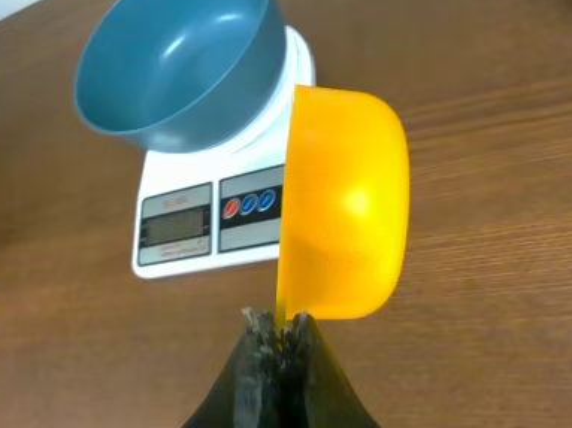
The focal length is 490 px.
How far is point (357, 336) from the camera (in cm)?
28.2
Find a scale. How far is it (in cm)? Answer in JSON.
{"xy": [211, 190], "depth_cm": 36.1}
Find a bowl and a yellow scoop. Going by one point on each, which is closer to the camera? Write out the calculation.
Bowl: pixel (184, 52), depth: about 41.9 cm
Yellow scoop: pixel (344, 227), depth: about 10.1 cm
Compare the depths: 10.1 < 41.9
Closer to the camera: yellow scoop
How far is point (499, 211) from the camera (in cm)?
28.0
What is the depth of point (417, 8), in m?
0.39
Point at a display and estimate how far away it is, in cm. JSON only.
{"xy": [171, 227], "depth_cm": 36.6}
